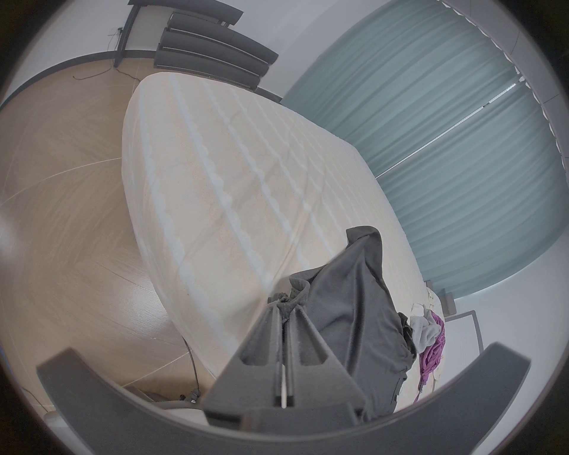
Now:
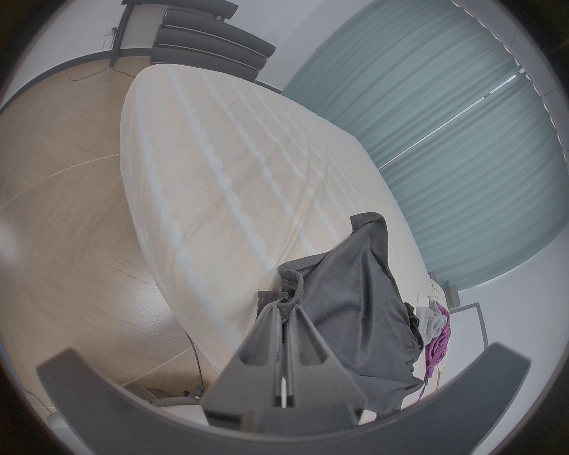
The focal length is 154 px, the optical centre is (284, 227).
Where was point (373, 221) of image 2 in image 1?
[368, 235]
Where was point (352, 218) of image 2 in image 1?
[348, 231]
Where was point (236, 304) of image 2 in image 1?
[234, 317]
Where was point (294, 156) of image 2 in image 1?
[292, 171]
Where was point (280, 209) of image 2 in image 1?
[278, 225]
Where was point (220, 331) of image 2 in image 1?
[219, 342]
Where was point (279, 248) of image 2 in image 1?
[275, 264]
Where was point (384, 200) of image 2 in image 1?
[381, 211]
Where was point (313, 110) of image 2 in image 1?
[313, 118]
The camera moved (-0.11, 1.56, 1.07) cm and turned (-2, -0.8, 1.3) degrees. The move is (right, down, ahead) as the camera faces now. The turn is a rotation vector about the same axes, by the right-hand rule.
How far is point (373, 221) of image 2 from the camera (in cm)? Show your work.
Match in image 1: (368, 235)
Lens distortion: too large to triangulate
Depth by eye ≈ 31.5 cm
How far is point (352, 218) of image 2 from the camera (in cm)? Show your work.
Match in image 1: (348, 231)
Lens distortion: small
Without the rotation = (348, 231) rotated by (2, 0.8, -1.3) degrees = (351, 224)
Parallax in y = 224 - 218 = 6 px, too small to triangulate
Depth by eye ≈ 34.0 cm
